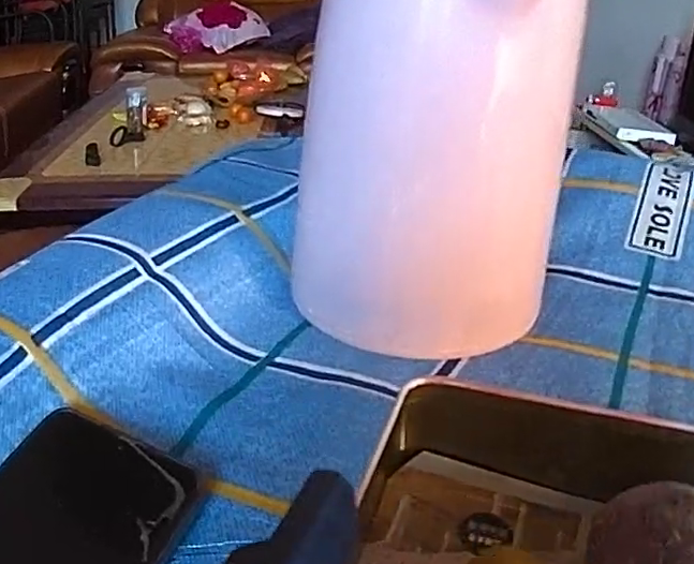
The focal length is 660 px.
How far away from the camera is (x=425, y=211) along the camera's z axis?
284 mm

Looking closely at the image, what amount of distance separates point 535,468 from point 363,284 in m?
0.12

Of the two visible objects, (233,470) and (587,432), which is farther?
(233,470)

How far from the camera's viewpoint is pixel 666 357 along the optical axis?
30.7 centimetres

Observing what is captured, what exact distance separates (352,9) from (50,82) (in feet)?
9.70

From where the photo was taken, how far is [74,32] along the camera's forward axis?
10.810 ft

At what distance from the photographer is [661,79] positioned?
7.107 ft

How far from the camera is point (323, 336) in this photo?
12.72 inches

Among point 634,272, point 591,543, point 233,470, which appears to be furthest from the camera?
point 634,272

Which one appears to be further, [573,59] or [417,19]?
[573,59]

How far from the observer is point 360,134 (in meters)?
0.28

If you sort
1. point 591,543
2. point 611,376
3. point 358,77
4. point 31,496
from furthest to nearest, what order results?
point 611,376 > point 358,77 > point 31,496 > point 591,543

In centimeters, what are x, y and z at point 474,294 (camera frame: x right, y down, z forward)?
(5.9, 0.6, 30.3)

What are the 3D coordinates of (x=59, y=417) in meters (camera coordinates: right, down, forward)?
(-0.115, 0.049, 0.236)

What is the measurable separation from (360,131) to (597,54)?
306.9 centimetres

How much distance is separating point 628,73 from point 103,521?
9.620 ft

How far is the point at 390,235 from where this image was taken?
291mm

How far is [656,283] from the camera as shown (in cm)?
36.7

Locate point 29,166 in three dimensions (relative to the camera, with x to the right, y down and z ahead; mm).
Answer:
(-806, -282, 1483)

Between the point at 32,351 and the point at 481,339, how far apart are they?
0.680ft

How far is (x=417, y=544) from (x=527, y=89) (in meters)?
0.19

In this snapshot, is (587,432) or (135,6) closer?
(587,432)

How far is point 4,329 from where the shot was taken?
0.26m
